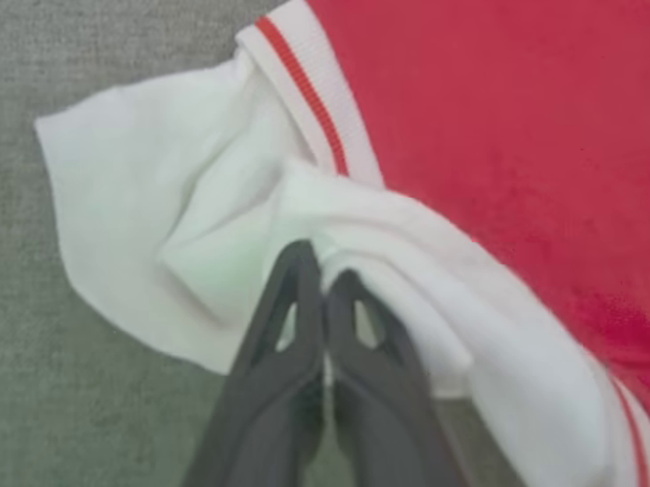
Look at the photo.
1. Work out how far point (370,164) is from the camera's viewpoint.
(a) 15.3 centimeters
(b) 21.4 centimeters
(a)
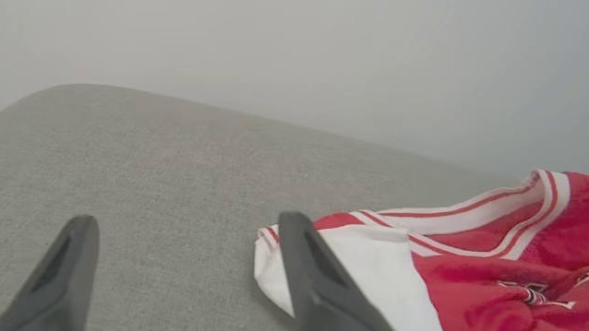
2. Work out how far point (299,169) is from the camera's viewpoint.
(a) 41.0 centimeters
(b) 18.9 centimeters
(a)
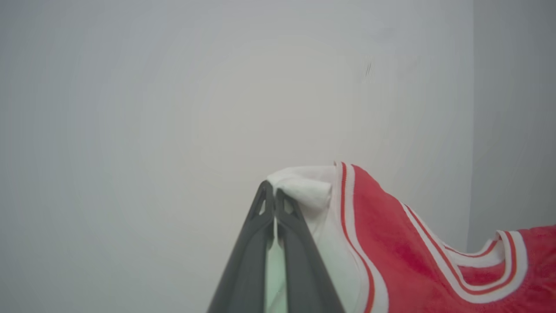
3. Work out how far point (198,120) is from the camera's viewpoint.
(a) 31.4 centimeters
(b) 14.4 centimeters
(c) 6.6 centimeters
(a)
